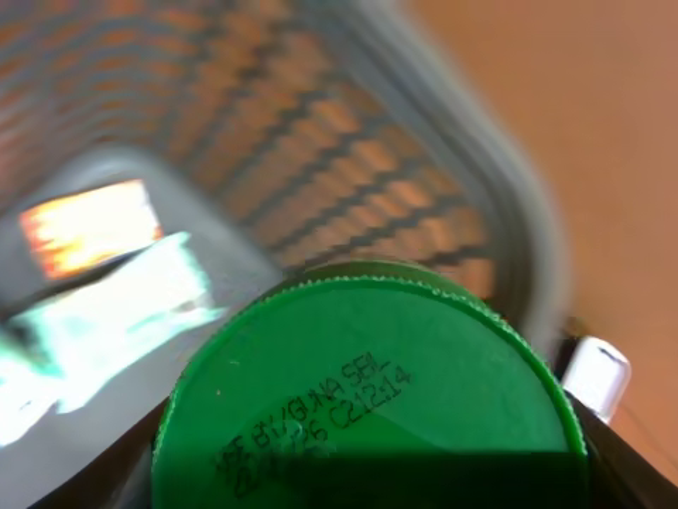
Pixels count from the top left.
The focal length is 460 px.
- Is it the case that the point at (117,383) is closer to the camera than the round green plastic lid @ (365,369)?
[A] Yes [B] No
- B
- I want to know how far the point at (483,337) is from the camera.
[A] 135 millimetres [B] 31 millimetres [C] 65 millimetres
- C
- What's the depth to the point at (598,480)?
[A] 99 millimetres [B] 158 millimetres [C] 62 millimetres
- C
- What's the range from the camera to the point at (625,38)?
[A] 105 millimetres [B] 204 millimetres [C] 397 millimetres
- C
